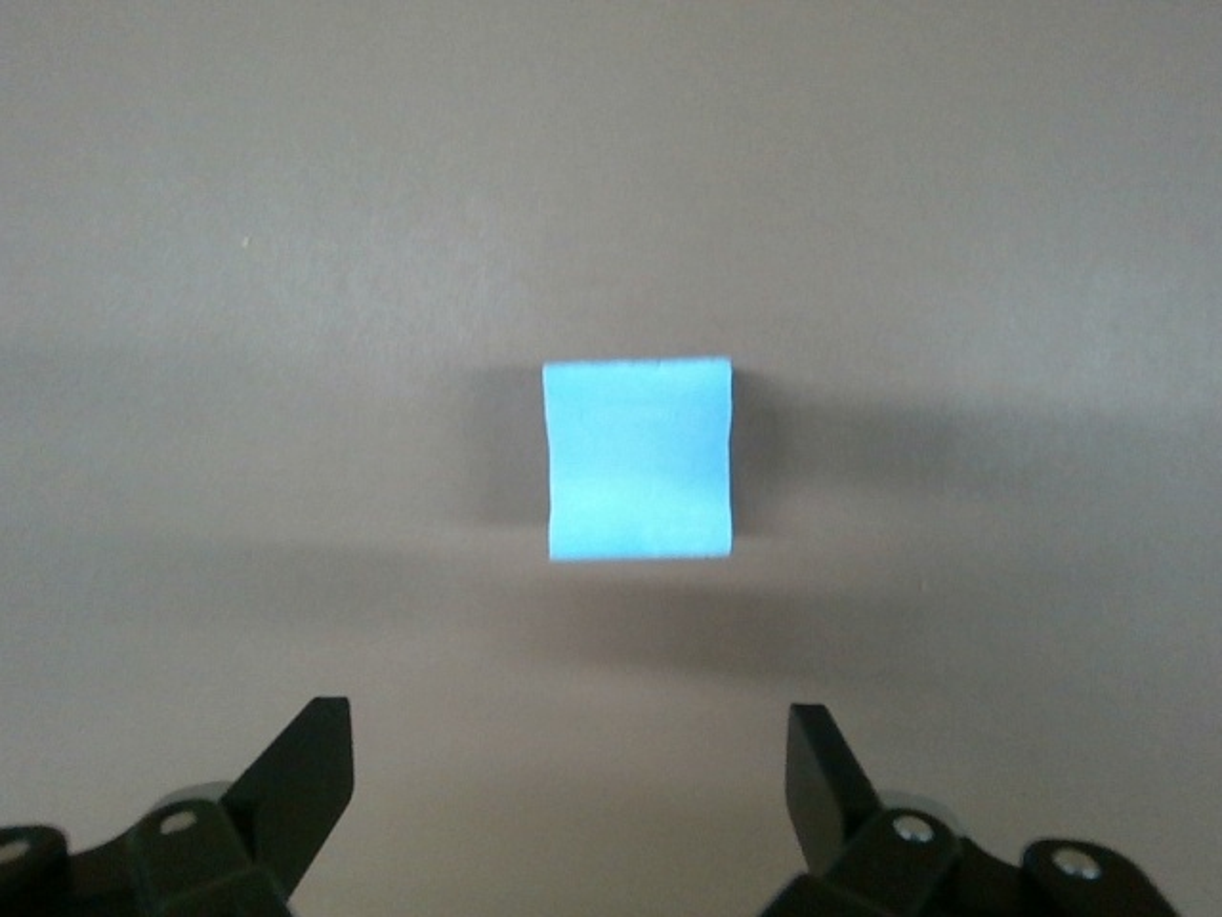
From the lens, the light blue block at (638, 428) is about 23cm away.
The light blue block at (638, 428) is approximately 5cm in width.
